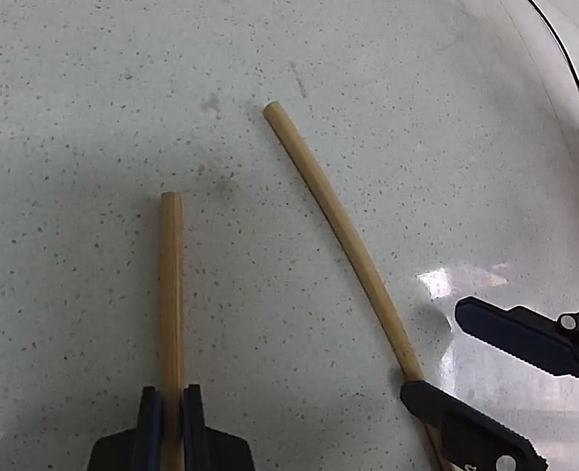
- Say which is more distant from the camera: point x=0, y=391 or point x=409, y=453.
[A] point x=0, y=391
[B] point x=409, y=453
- [B] point x=409, y=453
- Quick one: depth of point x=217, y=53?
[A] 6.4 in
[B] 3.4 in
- [A] 6.4 in
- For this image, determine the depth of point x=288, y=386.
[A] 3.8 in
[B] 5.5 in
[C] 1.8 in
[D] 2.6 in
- [B] 5.5 in
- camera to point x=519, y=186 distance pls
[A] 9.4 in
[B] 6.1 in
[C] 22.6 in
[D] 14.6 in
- [A] 9.4 in
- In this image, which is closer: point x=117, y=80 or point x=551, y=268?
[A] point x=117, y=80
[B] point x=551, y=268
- [A] point x=117, y=80
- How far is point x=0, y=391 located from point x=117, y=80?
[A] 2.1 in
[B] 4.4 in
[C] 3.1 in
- [B] 4.4 in
